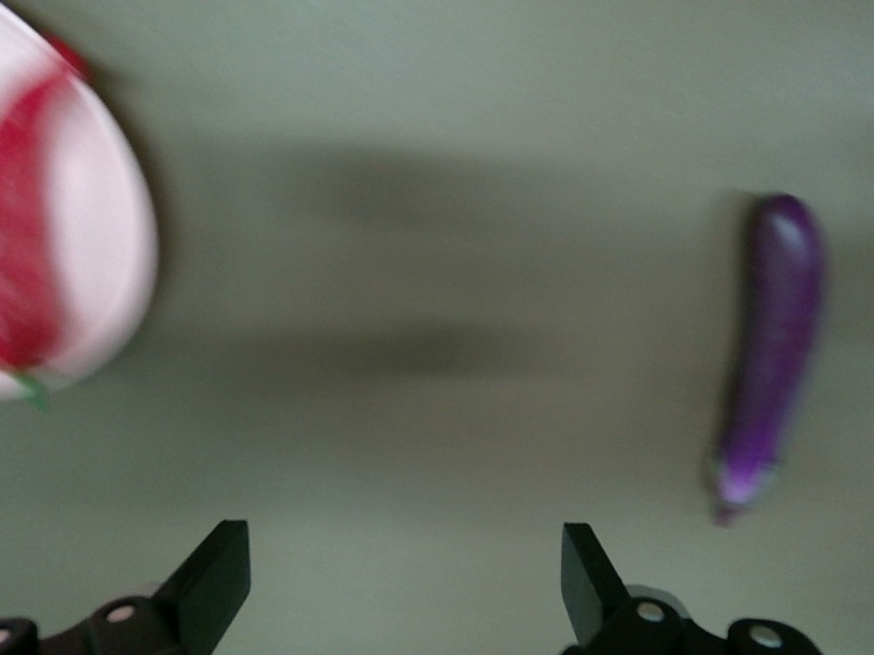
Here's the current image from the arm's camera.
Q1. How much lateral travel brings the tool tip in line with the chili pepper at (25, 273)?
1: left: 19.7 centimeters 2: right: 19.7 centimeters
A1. 1

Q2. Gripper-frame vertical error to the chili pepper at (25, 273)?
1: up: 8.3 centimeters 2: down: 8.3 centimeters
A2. 1

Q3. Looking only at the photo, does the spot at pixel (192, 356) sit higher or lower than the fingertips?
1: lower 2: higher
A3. 2

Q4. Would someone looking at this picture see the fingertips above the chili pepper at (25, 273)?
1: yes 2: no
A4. 2

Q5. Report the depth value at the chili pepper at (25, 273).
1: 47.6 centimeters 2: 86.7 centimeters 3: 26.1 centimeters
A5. 3

